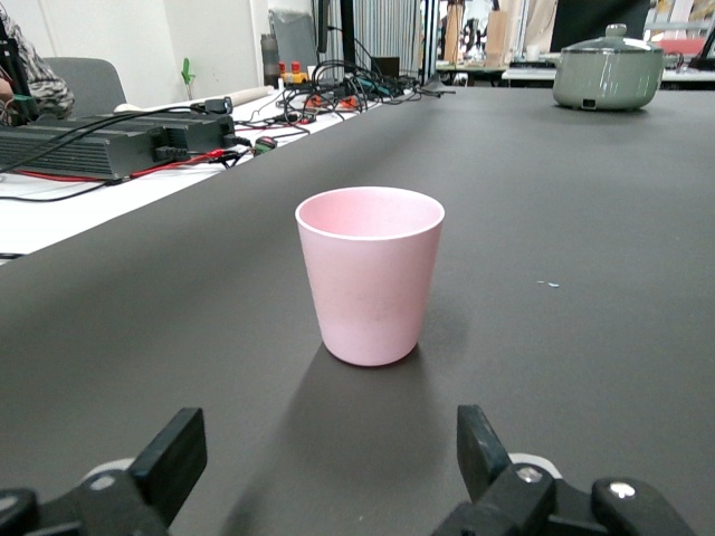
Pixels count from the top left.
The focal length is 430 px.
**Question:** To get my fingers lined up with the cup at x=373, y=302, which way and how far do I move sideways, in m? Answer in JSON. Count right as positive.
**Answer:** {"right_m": 0.016}

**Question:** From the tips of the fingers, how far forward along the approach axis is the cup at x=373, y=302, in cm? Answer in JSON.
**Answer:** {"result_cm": 4.9}

